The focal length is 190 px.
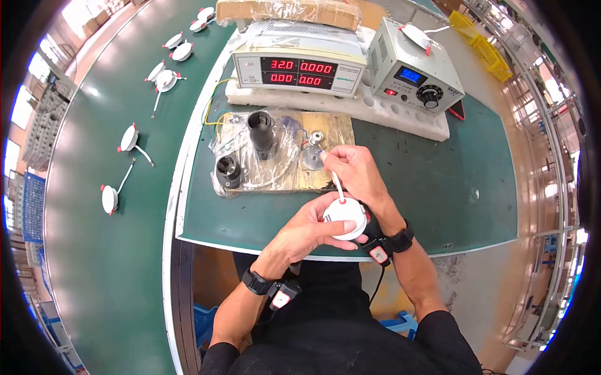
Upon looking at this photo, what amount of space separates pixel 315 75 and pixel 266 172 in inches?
7.52

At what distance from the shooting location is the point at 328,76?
28.3 centimetres

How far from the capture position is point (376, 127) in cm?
40.0

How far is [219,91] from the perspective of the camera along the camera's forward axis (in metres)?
0.40

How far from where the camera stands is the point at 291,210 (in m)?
0.35

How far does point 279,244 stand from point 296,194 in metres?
0.11

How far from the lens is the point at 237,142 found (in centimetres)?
33.9

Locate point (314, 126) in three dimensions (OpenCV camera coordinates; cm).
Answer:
(3.1, -11.7, 37.3)

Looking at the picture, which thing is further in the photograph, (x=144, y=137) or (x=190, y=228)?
(x=144, y=137)

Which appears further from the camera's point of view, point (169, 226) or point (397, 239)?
point (169, 226)

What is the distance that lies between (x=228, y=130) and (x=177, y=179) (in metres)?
0.16

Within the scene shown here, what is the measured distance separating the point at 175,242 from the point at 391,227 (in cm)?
43.5

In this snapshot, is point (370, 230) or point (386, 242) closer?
point (386, 242)

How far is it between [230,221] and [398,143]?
39.7cm

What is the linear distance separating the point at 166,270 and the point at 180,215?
0.14 meters

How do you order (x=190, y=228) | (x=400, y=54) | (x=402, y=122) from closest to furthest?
(x=400, y=54), (x=190, y=228), (x=402, y=122)

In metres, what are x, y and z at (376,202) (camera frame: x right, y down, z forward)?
(0.120, 0.027, 0.279)

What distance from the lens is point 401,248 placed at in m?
0.28

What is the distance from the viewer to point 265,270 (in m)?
0.28

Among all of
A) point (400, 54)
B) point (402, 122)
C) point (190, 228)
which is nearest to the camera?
point (400, 54)

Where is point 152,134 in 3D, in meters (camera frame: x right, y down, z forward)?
(-0.401, -0.138, 0.398)

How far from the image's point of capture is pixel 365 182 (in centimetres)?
27.7

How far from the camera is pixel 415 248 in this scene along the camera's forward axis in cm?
28.5
